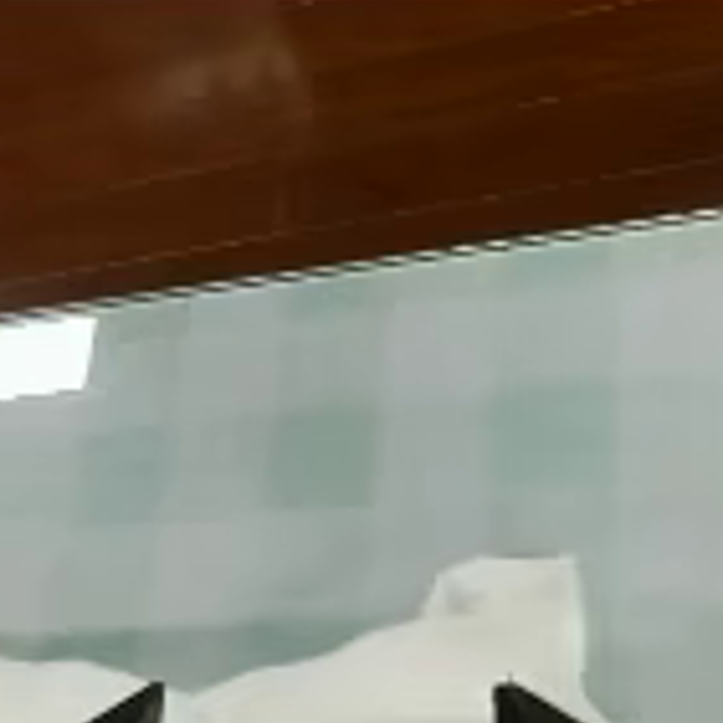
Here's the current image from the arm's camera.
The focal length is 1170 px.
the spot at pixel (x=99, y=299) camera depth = 47 cm
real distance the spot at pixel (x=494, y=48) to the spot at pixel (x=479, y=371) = 11 cm
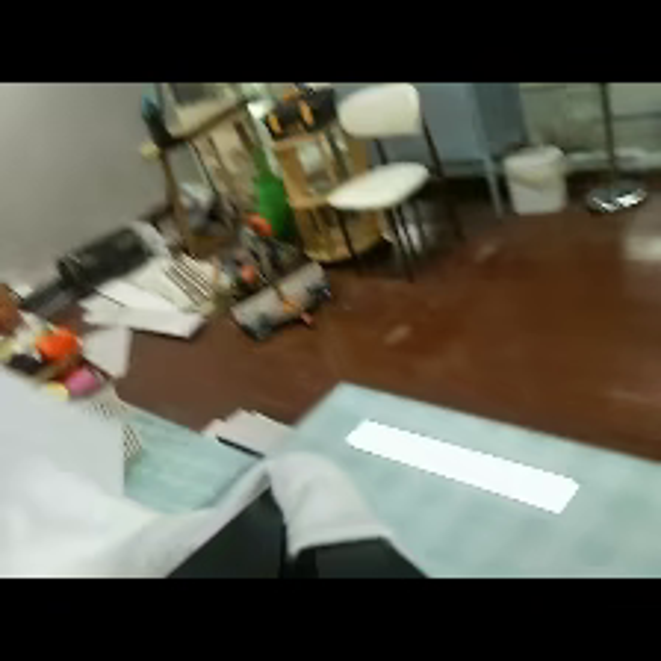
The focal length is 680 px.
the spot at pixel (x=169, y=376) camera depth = 308 cm
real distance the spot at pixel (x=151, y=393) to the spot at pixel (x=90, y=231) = 185 cm
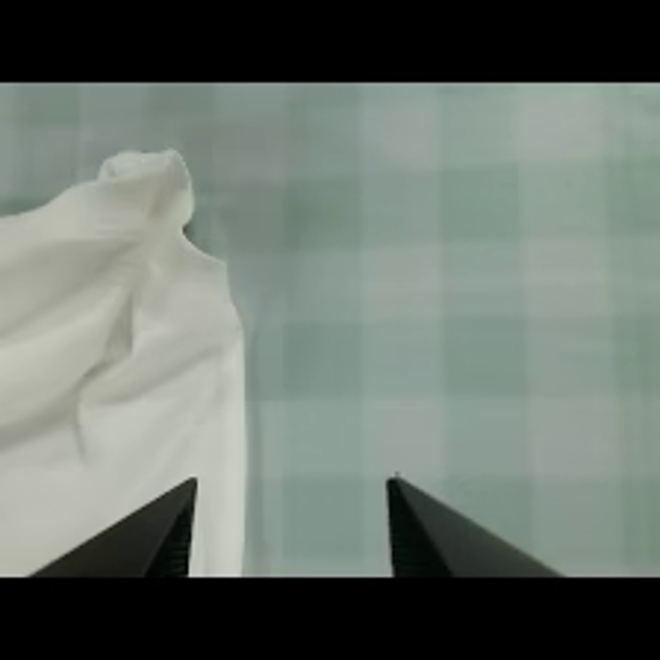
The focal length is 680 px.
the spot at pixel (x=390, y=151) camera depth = 35 cm
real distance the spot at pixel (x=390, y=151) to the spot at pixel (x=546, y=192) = 8 cm
